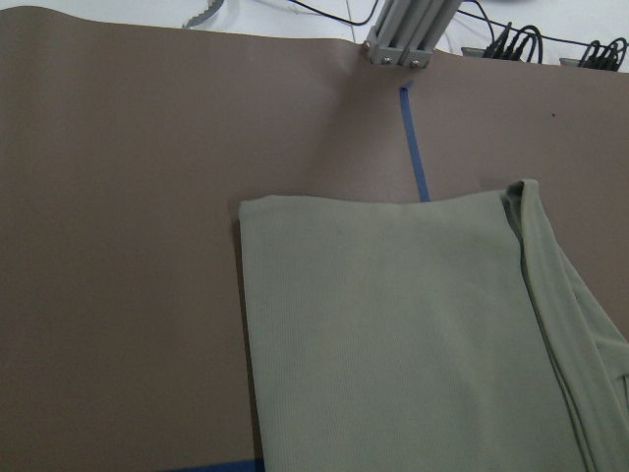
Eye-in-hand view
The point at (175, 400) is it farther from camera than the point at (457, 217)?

No

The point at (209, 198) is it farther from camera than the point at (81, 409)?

Yes

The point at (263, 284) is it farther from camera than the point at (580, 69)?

No

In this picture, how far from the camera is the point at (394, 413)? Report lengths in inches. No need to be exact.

13 inches

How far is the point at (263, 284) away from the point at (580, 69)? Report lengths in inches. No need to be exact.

19 inches

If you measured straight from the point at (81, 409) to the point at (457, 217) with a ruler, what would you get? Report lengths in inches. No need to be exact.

14 inches

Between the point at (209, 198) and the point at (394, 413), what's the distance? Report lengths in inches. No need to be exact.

9 inches

